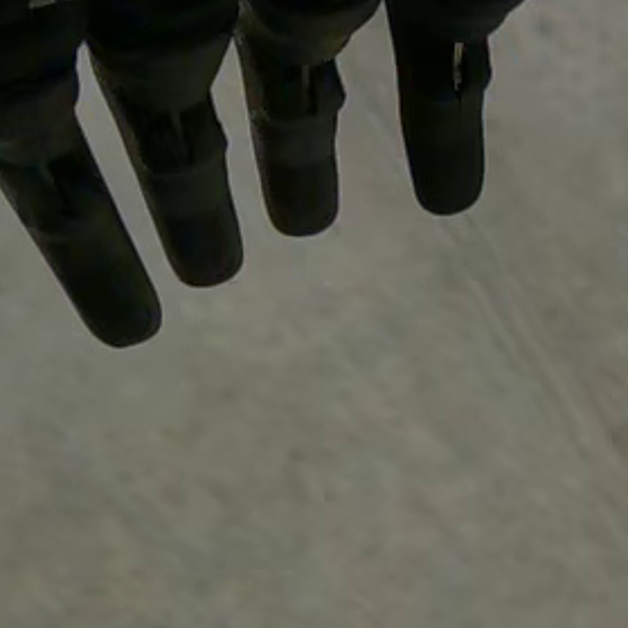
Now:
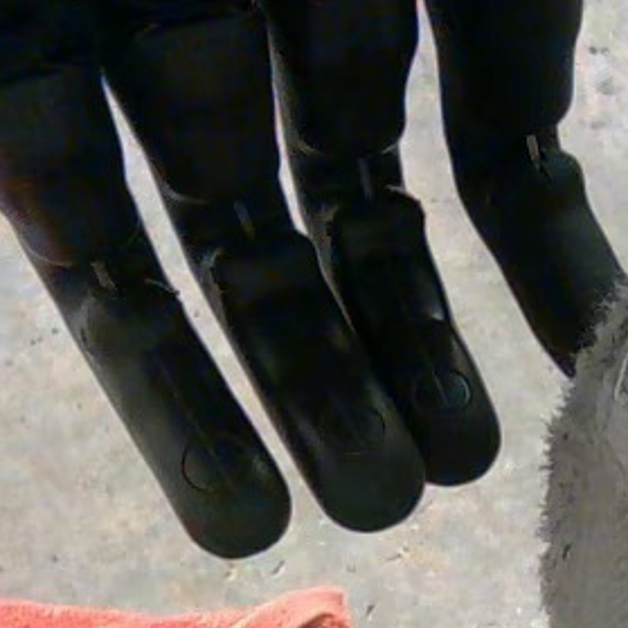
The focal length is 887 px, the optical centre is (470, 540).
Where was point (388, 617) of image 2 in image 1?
out of view
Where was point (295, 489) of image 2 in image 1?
[231, 542]
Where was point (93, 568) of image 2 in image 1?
out of view
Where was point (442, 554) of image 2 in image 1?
[407, 595]
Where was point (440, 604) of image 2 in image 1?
out of view
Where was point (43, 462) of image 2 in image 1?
out of view
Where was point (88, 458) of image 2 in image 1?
out of view
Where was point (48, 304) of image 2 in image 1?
out of view
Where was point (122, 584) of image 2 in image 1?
out of view
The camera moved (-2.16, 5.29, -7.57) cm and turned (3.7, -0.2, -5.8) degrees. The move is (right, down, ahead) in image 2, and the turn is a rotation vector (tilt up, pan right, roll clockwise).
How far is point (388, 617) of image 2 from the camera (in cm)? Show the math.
In image 1: out of view, so can't triangulate
Estimated depth ≈ 59.2 cm
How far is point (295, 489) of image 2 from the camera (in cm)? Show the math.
In image 1: (231, 542)
Lens distortion: small
With the camera's turn undone = (231, 542) rotated by (-3.7, 0.2, 5.8) degrees = (232, 575)
Shift in y = 575 - 489 = 86 px
Pixels from centre = 575 - 540 = 35 px
Depth = (focal length · move down - pixels from centre · move ahead) / shift = (887 · 5.29 - 35 · (-7.57)) / 86 = (4692.23 - (-264.95)) / 86 = 4957.18 / 86 = 57.6 cm
